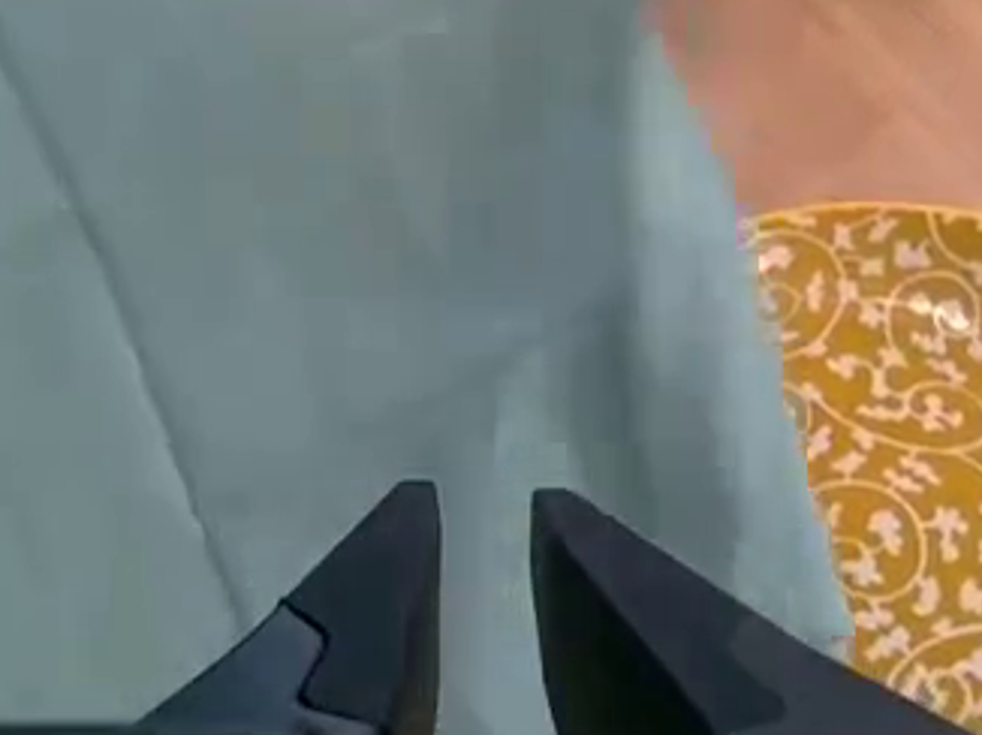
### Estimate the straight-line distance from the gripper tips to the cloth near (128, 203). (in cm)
26.2

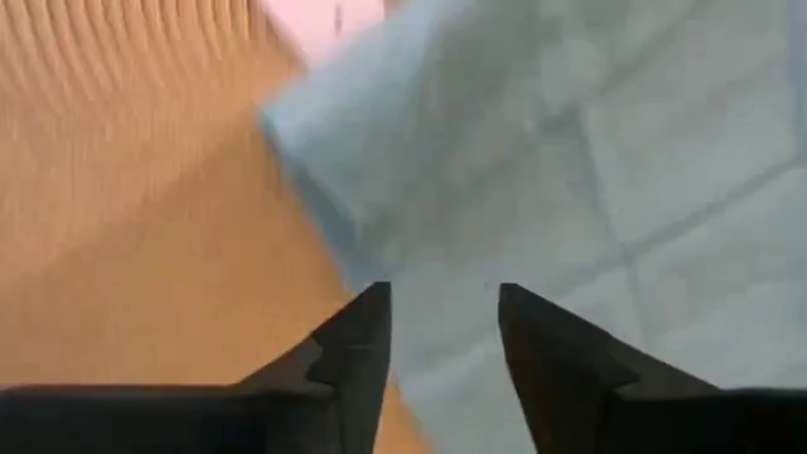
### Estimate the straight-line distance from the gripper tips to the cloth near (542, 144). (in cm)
9.2

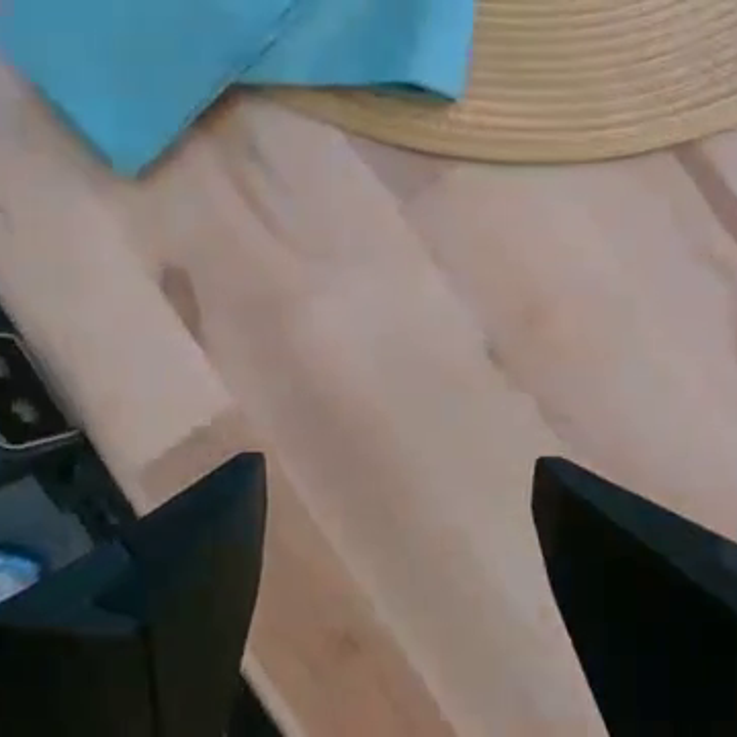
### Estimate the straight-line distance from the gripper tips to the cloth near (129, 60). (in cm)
20.6

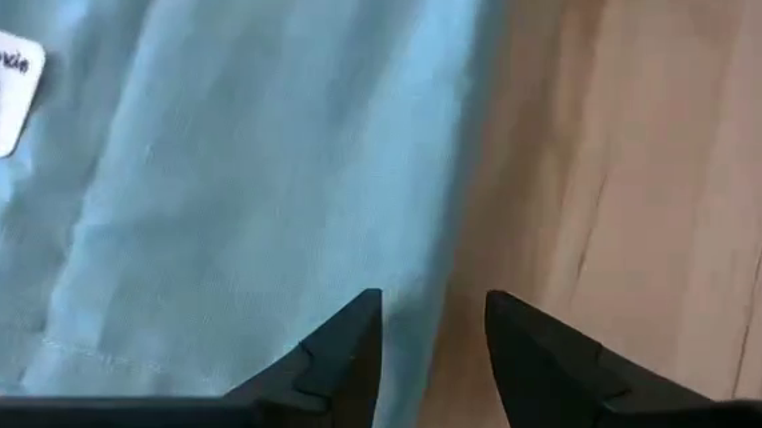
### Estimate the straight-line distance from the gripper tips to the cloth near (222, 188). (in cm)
7.1

